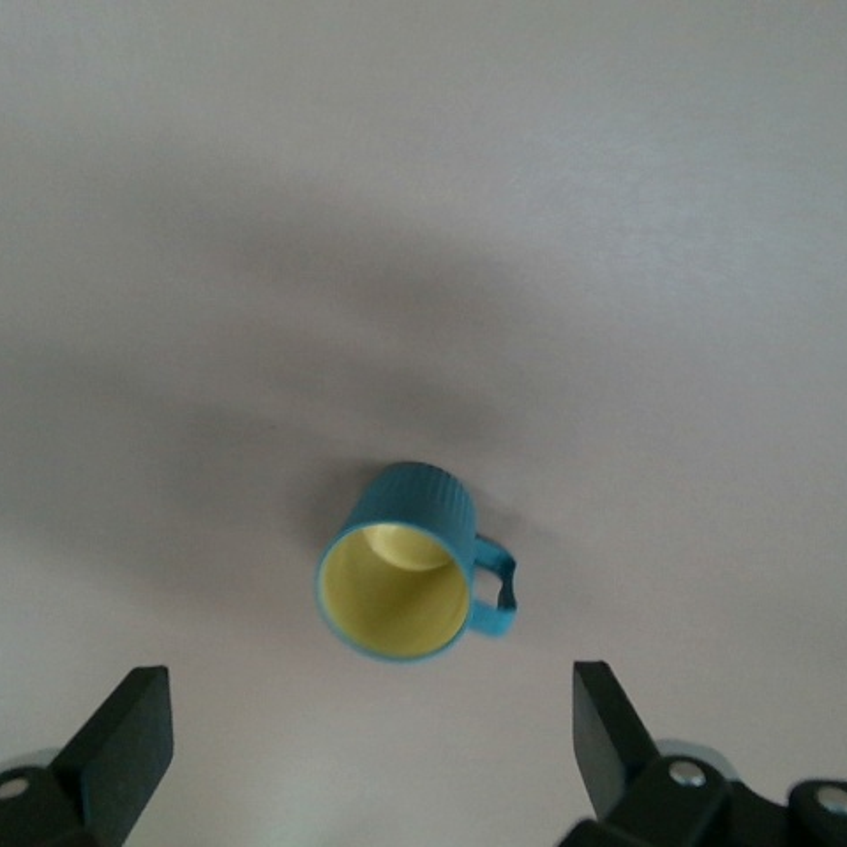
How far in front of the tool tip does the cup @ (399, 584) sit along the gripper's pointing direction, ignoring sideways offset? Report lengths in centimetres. 25.3 cm.
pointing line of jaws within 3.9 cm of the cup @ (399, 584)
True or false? False.
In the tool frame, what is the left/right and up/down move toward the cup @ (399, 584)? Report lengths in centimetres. Right by 0.2 cm; down by 6.8 cm.
